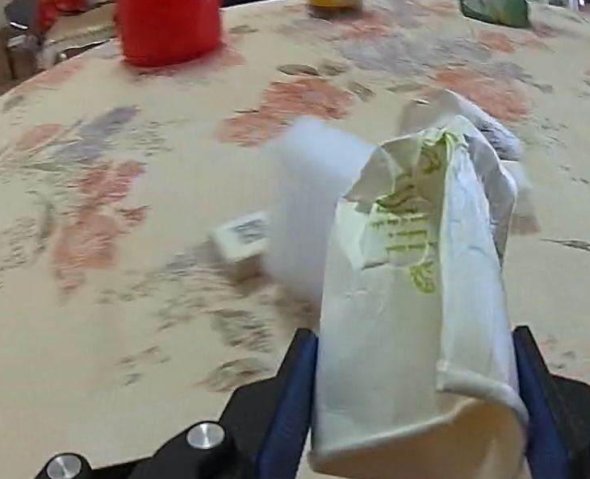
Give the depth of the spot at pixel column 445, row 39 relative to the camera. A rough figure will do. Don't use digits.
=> twenty-four inches
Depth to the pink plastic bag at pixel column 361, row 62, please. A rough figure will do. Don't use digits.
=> not visible
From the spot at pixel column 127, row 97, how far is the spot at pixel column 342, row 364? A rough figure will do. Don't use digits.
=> eighteen inches
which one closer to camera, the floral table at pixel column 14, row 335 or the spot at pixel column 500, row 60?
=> the floral table at pixel column 14, row 335
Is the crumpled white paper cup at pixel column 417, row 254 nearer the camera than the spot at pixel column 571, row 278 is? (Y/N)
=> Y
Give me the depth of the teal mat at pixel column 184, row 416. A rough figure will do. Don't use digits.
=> can't see any teal mat
